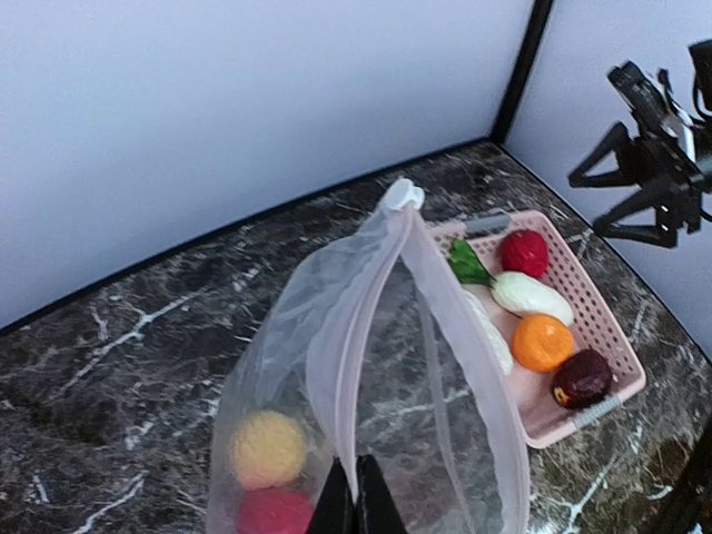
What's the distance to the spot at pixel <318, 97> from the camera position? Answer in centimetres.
51.3
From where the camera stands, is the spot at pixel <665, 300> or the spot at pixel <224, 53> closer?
spot at pixel <224, 53>
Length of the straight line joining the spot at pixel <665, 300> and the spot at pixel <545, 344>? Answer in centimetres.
40.3
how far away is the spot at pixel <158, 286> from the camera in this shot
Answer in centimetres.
49.4
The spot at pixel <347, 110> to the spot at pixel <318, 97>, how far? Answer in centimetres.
6.3
